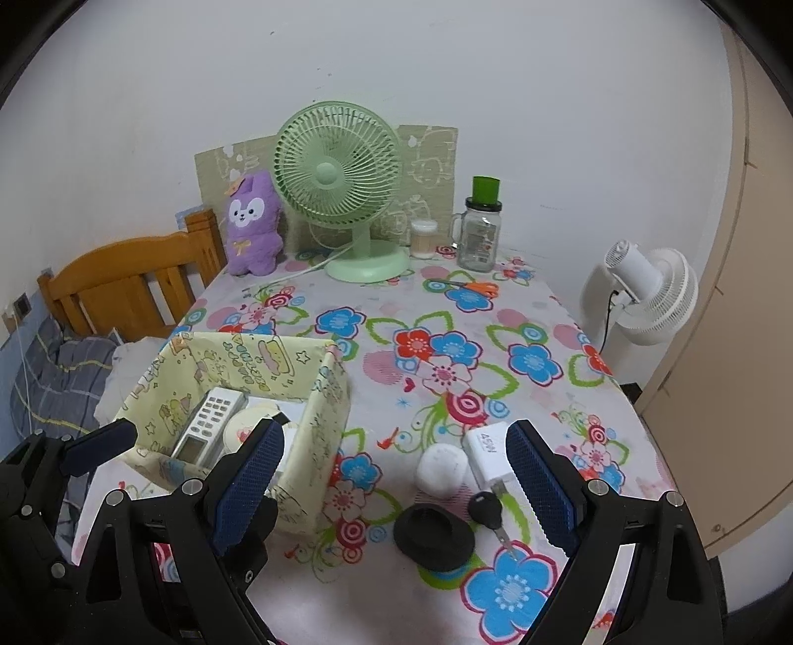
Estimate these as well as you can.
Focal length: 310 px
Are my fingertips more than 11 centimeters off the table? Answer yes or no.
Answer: yes
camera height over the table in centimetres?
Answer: 27.0 centimeters
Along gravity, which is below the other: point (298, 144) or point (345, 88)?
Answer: point (298, 144)
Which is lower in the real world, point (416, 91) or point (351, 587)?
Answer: point (351, 587)
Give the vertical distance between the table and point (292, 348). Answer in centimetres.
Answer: 8.8 centimeters
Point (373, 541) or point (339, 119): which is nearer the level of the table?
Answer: point (373, 541)
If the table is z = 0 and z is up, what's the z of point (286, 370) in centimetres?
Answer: 6.2 centimeters
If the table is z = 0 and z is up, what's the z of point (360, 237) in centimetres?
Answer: 6.5 centimeters
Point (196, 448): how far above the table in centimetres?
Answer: 2.8 centimeters
